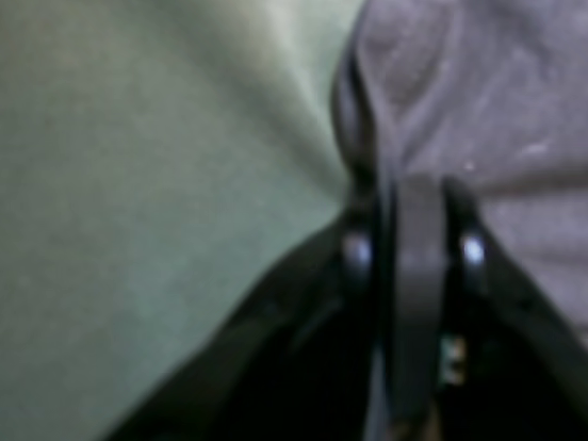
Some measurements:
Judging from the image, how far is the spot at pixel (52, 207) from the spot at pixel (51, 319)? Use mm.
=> 23mm.
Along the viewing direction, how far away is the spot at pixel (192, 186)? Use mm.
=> 128mm.
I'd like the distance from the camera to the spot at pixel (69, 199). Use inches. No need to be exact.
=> 5in.
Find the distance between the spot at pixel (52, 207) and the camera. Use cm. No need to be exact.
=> 13cm.
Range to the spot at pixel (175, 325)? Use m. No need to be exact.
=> 0.12m.
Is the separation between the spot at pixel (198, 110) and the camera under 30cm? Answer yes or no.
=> Yes.
